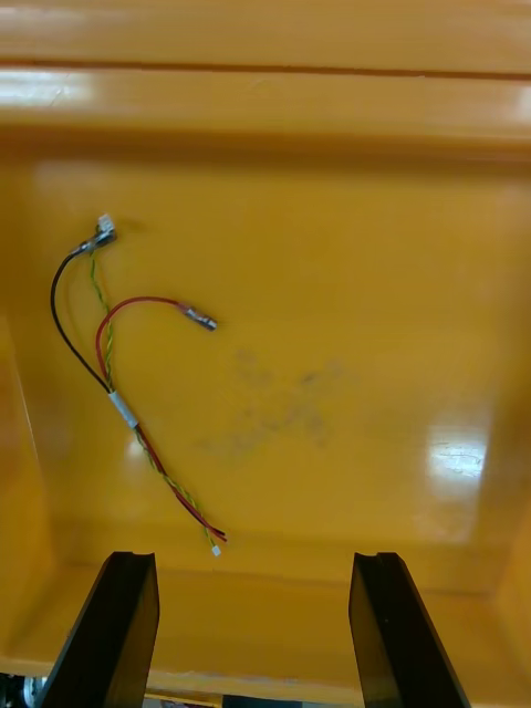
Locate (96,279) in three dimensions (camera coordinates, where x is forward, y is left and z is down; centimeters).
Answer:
(21.5, 7.8, -3.7)

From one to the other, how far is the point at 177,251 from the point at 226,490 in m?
0.145

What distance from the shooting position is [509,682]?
0.244m

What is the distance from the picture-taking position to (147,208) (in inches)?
7.84

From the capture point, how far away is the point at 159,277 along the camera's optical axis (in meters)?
0.212

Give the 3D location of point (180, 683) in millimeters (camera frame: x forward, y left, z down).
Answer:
(246, 43, 188)

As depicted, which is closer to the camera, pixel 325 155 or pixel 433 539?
pixel 325 155

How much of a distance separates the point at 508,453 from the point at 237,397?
6.12 inches

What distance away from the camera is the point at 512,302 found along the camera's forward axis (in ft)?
0.679

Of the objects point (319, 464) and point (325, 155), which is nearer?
point (325, 155)

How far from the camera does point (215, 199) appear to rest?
196mm

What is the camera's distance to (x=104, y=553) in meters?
0.297

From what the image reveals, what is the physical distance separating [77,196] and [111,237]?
0.91 inches

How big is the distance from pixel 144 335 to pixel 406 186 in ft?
0.470

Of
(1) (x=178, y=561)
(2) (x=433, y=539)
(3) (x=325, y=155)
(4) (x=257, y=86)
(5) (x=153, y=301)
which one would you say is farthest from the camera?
(1) (x=178, y=561)

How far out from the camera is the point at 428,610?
282 mm

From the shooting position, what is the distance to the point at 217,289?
213 millimetres

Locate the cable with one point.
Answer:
(124, 410)
